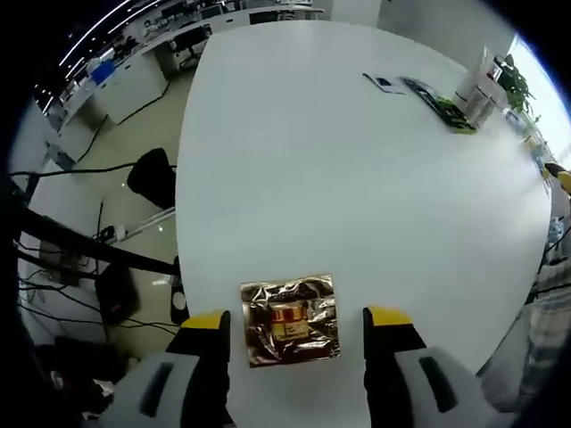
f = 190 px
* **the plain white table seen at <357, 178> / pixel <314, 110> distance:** 0.102 m
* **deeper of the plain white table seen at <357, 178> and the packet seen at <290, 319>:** The plain white table
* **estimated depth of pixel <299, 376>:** 0.104 m
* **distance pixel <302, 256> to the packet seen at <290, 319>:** 0.046 m
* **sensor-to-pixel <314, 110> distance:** 0.186 m
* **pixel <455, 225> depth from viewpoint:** 0.140 m
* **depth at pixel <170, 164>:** 1.053 m
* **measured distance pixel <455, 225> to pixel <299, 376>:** 0.198 m
